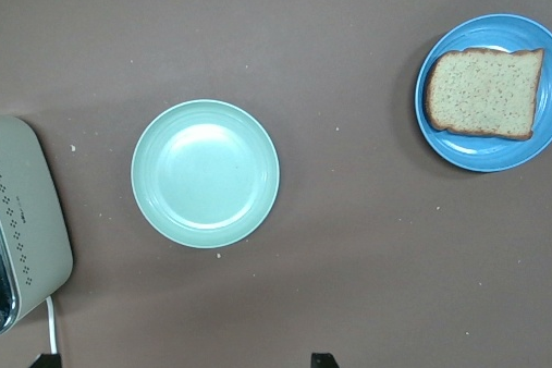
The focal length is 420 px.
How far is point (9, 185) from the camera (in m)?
0.465
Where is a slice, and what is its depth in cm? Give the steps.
Position in the image: (480, 89)
Opposite edges: (426, 84), (536, 95)
Size in pixels = sqrt((536 - 426)**2 + (95 - 84)**2) = 111 px
Physical size ~ 13.8 cm
Depth = focal length * physical size / size in pixels = 420 * 13.8 / 111 = 52.2 cm
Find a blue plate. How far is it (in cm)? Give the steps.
Position in the image: (498, 32)
Opposite edges: (487, 15), (487, 171)
Size in pixels = 171 - 15 = 156 px
Physical size ~ 19.7 cm
Depth = focal length * physical size / size in pixels = 420 * 19.7 / 156 = 53.0 cm
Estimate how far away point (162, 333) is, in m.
0.622
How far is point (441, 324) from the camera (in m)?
0.605
